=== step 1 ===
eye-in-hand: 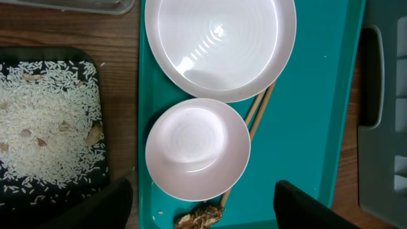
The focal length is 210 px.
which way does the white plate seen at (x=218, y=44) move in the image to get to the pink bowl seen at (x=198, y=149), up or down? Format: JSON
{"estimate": "down"}
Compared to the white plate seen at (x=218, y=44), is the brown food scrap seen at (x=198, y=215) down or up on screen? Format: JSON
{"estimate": "down"}
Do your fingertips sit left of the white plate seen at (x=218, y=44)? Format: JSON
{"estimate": true}
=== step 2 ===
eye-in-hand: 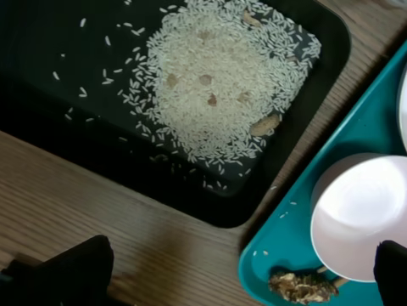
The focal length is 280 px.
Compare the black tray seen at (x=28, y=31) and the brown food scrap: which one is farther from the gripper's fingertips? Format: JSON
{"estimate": "black tray"}
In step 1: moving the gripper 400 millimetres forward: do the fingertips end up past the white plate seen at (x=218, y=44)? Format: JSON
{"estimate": true}
